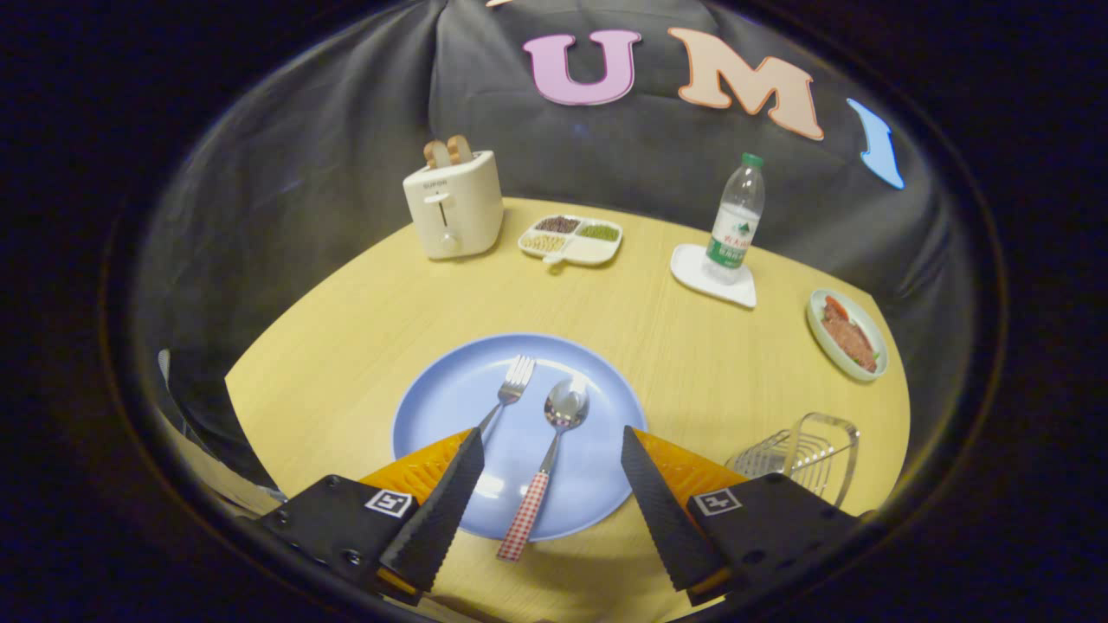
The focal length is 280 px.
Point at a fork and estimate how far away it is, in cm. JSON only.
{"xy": [517, 377], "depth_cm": 25.8}
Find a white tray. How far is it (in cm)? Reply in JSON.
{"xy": [590, 252], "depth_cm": 42.1}
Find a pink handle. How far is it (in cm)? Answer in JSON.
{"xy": [532, 496], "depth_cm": 17.0}
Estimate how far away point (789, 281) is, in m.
0.391
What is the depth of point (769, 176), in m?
0.387
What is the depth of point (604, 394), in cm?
24.3
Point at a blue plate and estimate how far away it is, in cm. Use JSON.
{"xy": [447, 401], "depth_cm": 23.9}
